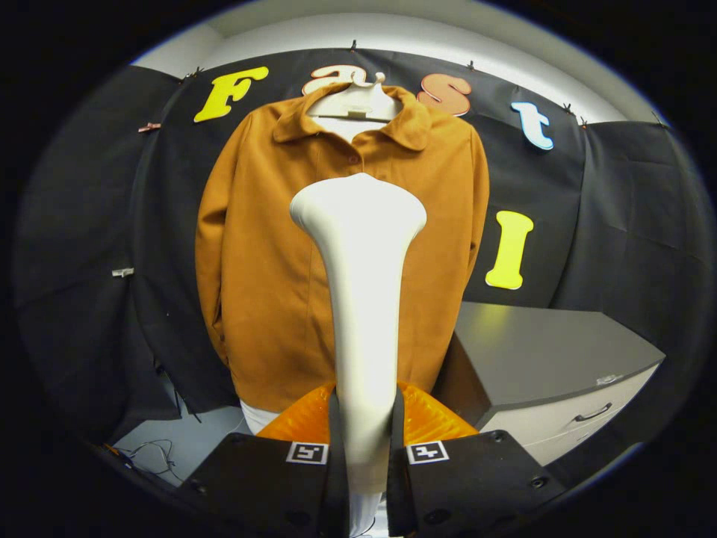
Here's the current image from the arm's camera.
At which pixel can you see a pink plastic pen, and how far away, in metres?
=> not in this picture
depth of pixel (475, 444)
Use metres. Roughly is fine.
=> 0.06
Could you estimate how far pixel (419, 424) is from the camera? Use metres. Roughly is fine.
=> 0.08
